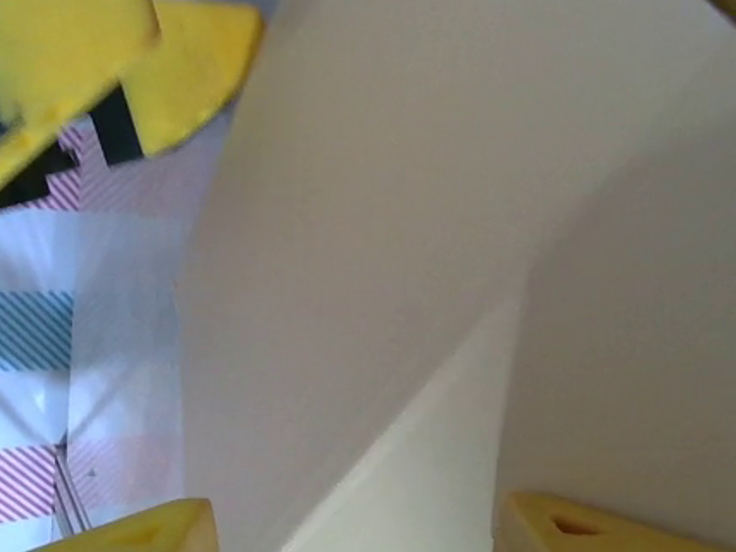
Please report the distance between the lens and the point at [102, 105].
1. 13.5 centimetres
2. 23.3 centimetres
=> 2
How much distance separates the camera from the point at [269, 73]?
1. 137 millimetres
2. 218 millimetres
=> 2
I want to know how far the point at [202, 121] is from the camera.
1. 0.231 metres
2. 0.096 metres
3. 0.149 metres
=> 1
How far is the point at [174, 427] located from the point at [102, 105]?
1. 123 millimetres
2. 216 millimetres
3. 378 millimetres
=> 2
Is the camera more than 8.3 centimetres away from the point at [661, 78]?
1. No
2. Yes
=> 2
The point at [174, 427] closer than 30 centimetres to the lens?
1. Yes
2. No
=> 2
